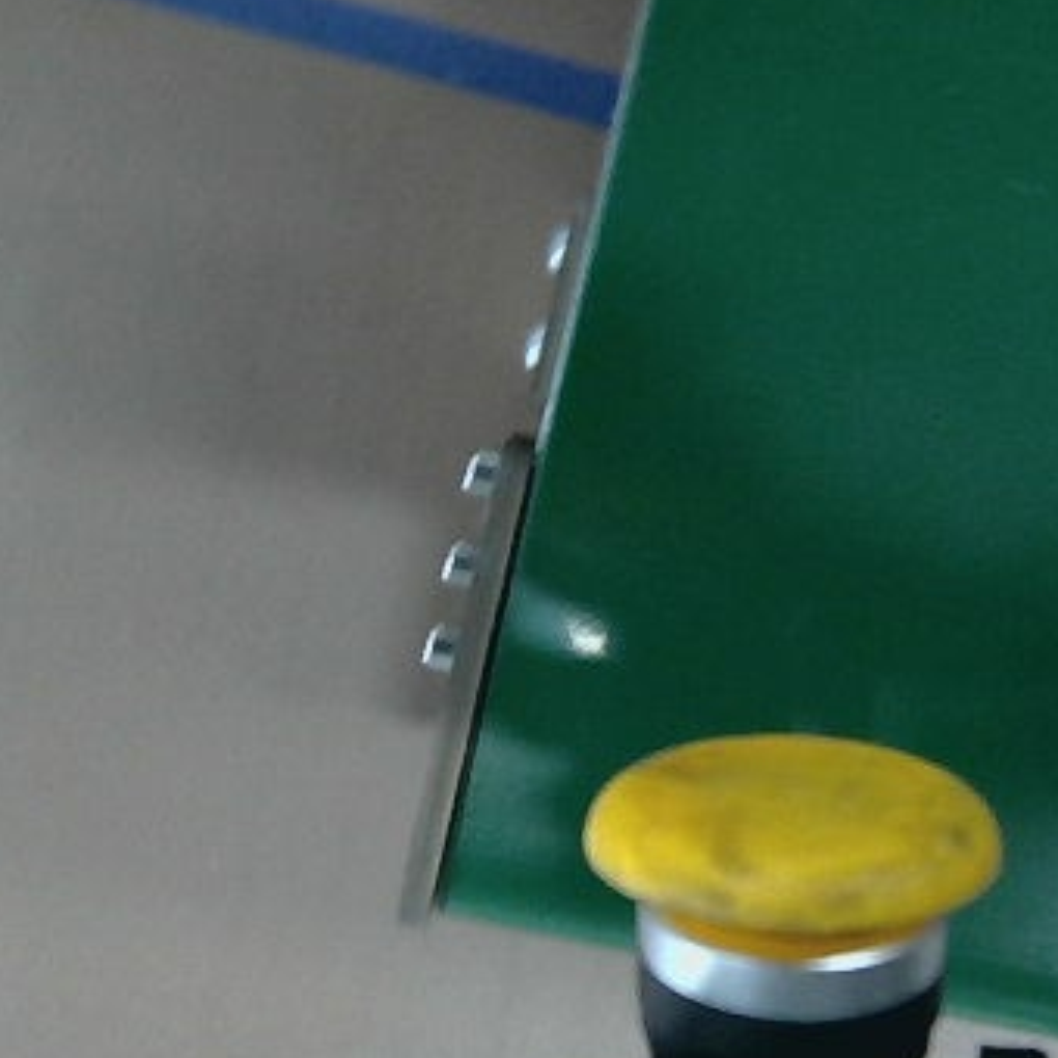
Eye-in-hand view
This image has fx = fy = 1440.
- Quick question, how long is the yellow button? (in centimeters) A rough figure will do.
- Somewhere around 4 cm.
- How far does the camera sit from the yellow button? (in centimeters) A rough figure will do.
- Roughly 14 cm.
